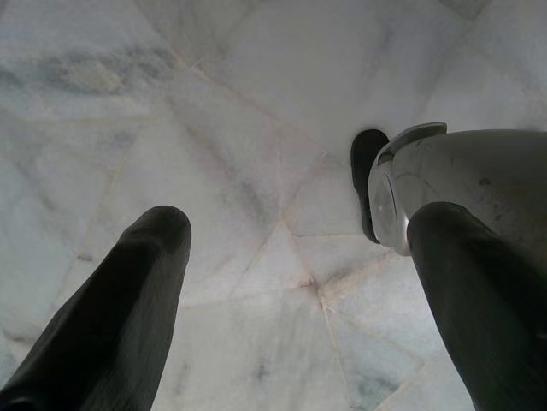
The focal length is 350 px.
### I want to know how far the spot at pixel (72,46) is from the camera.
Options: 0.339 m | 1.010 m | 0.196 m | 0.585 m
0.585 m

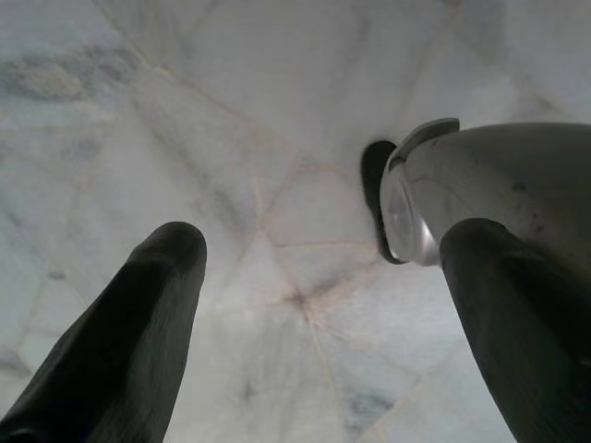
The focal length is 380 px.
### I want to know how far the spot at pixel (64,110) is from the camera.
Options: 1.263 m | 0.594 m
0.594 m

